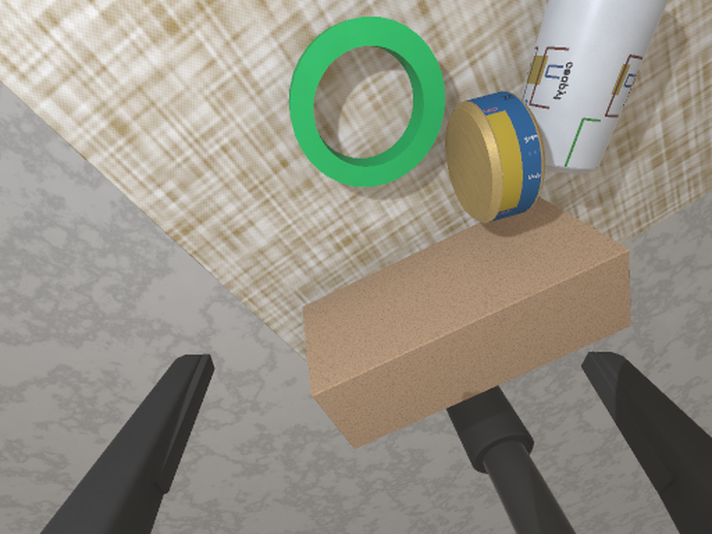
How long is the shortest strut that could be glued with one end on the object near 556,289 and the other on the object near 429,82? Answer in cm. 8 cm
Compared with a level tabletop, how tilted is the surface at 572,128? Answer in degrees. 26°
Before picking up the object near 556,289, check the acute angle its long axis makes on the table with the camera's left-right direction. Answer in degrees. 24°
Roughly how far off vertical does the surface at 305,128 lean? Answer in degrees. 90°
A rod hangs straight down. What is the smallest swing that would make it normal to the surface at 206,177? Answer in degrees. 0°
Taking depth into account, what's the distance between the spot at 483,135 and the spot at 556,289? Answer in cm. 11 cm
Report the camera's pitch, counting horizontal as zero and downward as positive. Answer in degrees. 58°
